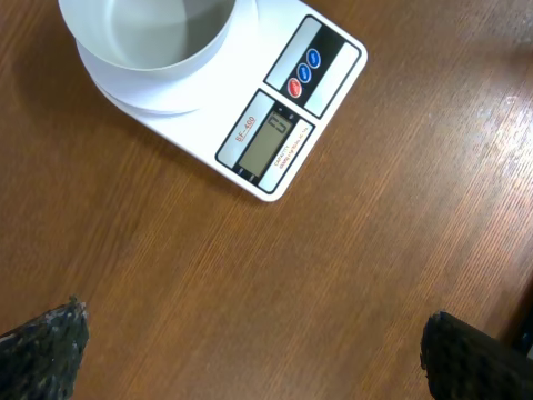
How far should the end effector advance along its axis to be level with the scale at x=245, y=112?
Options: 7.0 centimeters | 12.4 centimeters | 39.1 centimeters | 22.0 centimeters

22.0 centimeters

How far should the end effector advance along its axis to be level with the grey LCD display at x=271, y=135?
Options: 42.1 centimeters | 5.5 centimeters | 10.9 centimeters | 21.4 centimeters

21.4 centimeters

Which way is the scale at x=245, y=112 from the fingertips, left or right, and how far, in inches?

left 0.4 inches

